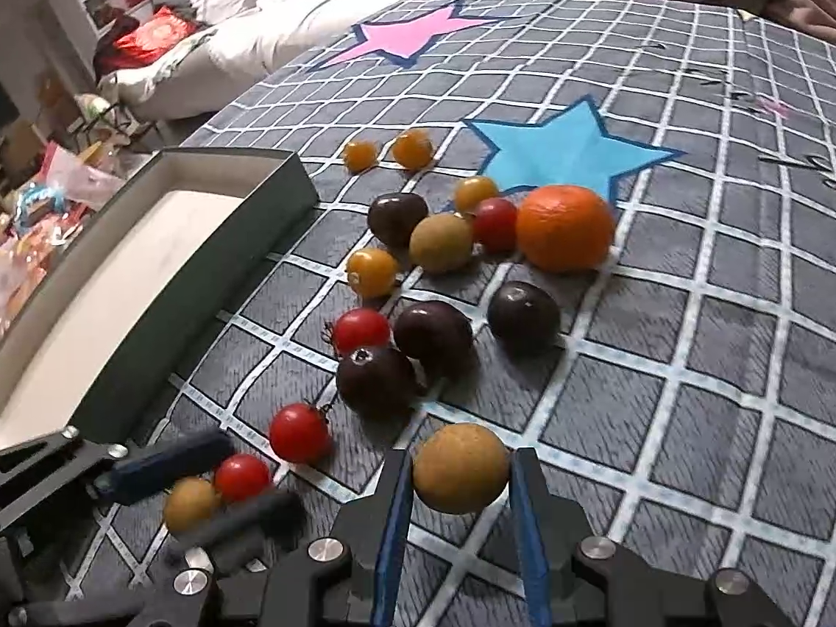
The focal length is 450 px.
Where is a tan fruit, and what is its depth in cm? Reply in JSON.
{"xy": [461, 468], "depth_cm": 11.0}
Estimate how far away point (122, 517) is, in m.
0.16
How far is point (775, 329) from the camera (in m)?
0.15
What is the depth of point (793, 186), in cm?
18.4
